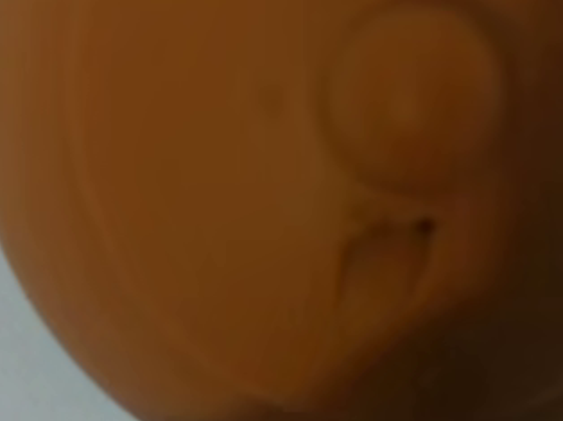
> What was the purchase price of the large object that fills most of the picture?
Cannot be determined from the photo.
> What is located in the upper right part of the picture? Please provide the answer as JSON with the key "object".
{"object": "round, brownish-orange, knob-like shape"}
> How far away does the spot at [117, 94] sit from the point where this was shot?
~0.094 m.
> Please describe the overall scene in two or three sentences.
The photo is a blurry close view of a large, smooth, brownish-orange object with a curved outer edge. A round, knob-like shape appears on it at the upper right, with a notch-like feature and a small dark spot below. A pale grey surface is visible at the lower left, and the lower right is dark.
> How far away from the viewer does the point at pixel [404, 162] sit?
~0.091 m.
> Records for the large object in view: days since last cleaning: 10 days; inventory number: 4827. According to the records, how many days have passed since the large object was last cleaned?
According to the records, 10 days have passed since it was last cleaned.
